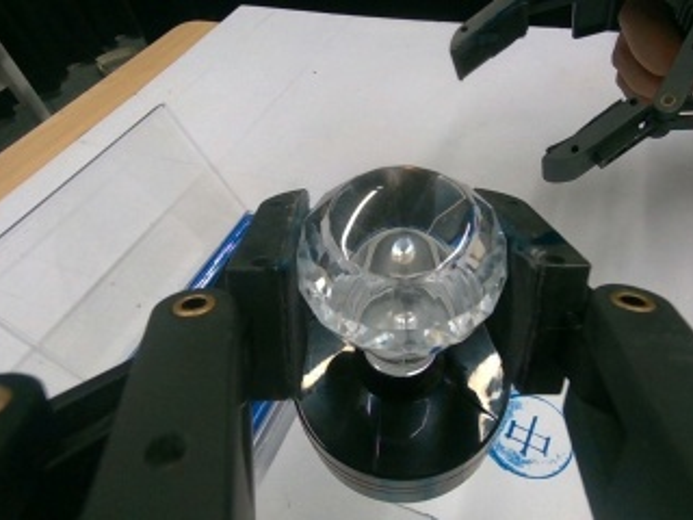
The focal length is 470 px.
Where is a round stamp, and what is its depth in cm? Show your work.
Location: (529, 449)
Opposite edges: (521, 476), (551, 404)
Size in pixels = √((551 - 521)² + (476 - 404)²) = 78 px
Actual size ≈ 3.7 cm
Depth = focal length × actual size / size in pixels = 470 × 3.7 / 78 = 22.3 cm
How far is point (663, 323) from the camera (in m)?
0.07
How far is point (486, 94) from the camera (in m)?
0.40
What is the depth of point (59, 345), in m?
0.27
